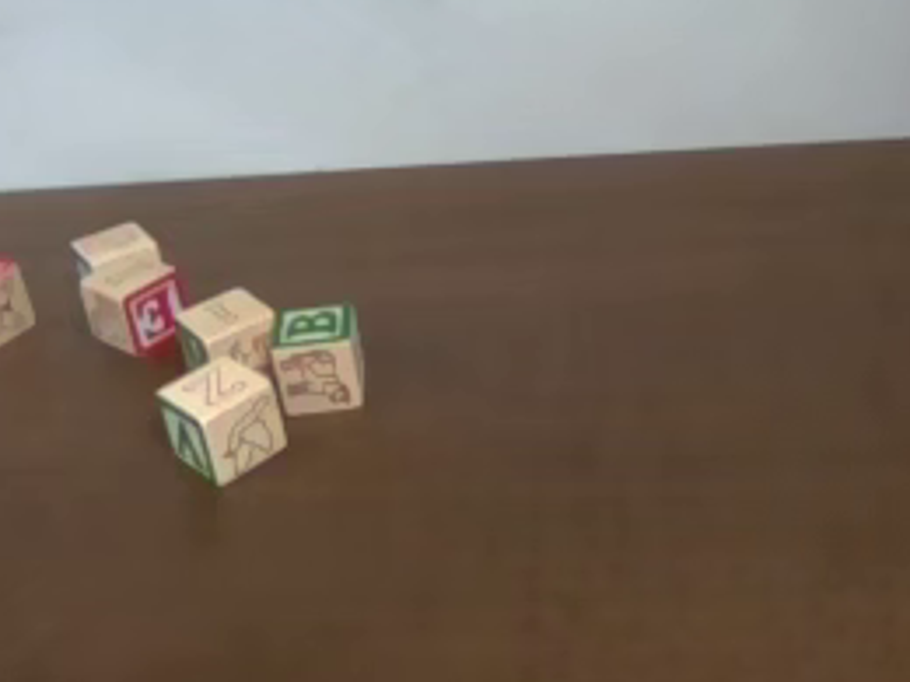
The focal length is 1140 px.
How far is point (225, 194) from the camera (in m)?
0.625
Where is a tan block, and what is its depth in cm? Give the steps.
Position in the image: (218, 400)
Edges: (172, 448), (274, 393)
Apparent size = √((274 − 172)² + (448 − 393)²) = 116 px
Real size ≈ 4.2 cm
Distance = focal length × real size / apparent size = 1140 × 4.2 / 116 = 41.3 cm
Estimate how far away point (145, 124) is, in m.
0.634
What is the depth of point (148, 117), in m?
0.632
